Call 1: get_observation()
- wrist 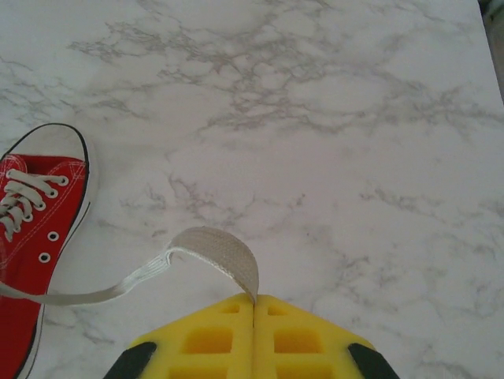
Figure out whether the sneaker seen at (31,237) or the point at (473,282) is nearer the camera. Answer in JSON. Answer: {"estimate": "sneaker seen at (31,237)"}
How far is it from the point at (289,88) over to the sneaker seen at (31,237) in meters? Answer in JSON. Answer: {"estimate_m": 0.309}
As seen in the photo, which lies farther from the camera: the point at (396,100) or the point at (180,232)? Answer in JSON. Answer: {"estimate": "point at (396,100)"}
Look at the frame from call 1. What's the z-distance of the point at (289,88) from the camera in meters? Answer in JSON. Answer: {"estimate_m": 0.381}
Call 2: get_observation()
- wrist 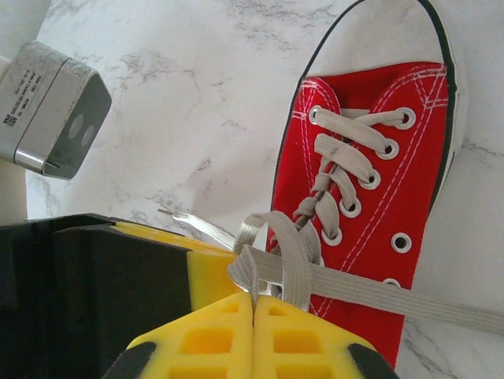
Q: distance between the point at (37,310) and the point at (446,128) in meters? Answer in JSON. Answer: {"estimate_m": 0.158}
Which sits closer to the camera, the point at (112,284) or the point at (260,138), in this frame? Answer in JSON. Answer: {"estimate": "point at (112,284)"}
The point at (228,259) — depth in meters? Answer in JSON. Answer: {"estimate_m": 0.123}
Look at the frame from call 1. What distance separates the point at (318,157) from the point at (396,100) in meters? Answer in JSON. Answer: {"estimate_m": 0.134}
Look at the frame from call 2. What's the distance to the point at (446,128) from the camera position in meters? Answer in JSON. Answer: {"estimate_m": 0.122}
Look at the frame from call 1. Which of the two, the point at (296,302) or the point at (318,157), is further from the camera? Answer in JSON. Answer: {"estimate": "point at (318,157)"}
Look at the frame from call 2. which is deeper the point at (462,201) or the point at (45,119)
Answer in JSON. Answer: {"estimate": "point at (462,201)"}
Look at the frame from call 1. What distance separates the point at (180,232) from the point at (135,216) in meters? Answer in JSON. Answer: {"estimate_m": 0.049}
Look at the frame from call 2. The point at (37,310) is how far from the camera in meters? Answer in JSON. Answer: {"estimate_m": 0.095}
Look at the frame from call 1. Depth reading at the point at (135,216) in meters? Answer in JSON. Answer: {"estimate_m": 0.319}
